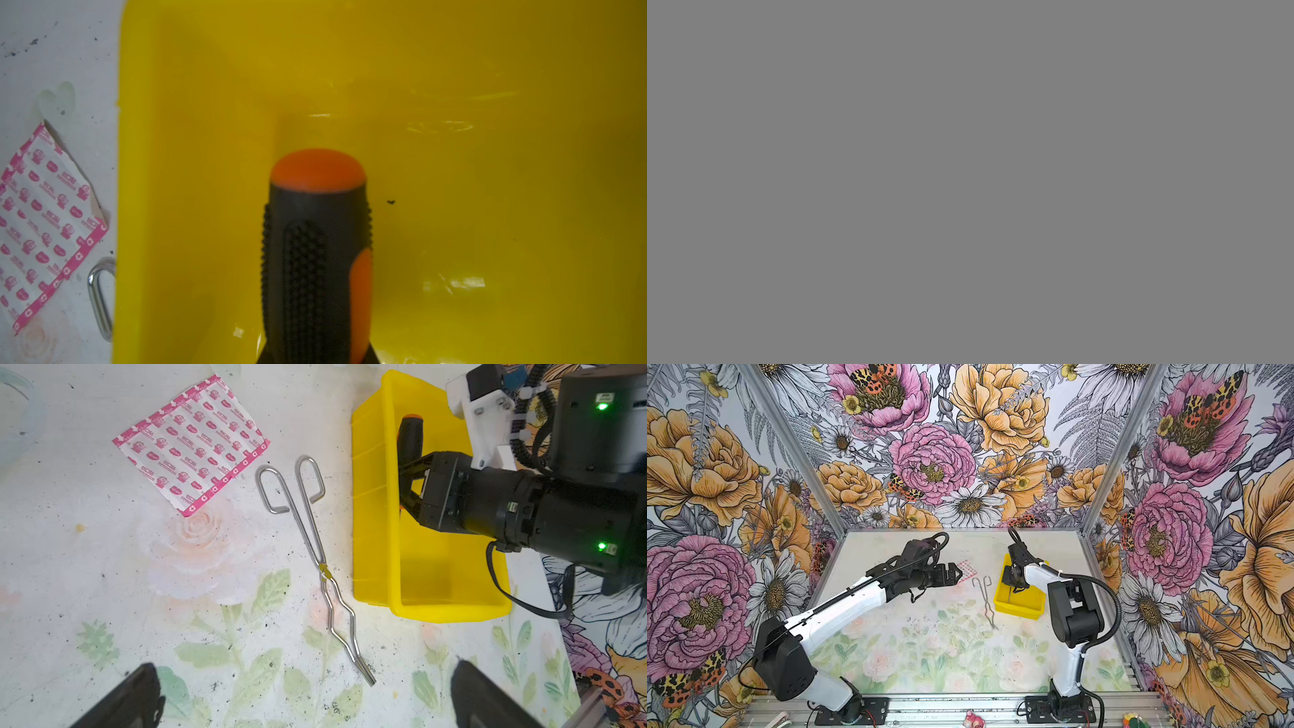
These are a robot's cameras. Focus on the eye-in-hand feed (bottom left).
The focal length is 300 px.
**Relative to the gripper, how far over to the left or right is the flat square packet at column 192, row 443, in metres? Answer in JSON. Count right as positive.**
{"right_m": -0.105}

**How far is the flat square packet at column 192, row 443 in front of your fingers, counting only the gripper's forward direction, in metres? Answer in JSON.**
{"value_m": 0.218}

